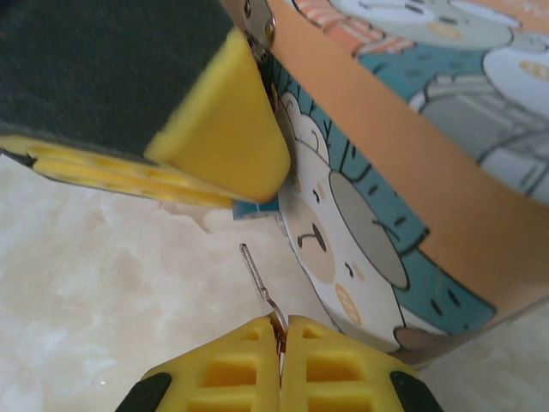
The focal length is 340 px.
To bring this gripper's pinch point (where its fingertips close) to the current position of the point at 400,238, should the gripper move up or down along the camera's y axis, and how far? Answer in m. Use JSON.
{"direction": "up", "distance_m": 0.029}

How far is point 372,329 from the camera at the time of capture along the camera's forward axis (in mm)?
88

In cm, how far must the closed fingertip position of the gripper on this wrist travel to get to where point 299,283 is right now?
6.6

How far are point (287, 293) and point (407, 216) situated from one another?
0.101m

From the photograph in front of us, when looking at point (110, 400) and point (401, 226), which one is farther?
point (110, 400)

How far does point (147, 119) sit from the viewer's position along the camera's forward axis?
0.221 feet

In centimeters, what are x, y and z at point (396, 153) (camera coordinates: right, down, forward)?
(2.3, -1.1, 6.4)

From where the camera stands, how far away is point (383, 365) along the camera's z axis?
0.217 feet

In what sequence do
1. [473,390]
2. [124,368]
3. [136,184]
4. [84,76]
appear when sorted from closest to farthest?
[84,76], [136,184], [473,390], [124,368]

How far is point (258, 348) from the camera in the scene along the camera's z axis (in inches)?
2.89

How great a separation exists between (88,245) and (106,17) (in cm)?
15.0

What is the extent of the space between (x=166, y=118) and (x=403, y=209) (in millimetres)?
51

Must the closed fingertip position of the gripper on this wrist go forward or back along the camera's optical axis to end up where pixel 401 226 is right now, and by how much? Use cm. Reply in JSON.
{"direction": "back", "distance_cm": 2.6}

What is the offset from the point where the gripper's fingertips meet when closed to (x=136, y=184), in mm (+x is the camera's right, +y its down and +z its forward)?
(-40, -43, 2)

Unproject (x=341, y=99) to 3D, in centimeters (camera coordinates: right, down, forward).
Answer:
(1.5, -2.4, 7.3)

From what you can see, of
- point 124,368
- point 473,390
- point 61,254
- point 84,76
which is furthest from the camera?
point 61,254

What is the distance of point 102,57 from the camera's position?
0.064 metres

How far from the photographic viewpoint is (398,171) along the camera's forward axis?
6.4 cm

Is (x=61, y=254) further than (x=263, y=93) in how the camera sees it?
Yes

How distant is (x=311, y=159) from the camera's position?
0.091 m

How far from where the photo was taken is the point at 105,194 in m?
0.201

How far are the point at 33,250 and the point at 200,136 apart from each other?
6.67 inches

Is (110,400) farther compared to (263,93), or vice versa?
(110,400)

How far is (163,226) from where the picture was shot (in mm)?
184

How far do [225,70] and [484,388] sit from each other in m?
0.146

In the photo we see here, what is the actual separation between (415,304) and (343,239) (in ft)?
0.078

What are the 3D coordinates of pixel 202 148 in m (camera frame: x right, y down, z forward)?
(-0.016, -0.013, 0.074)
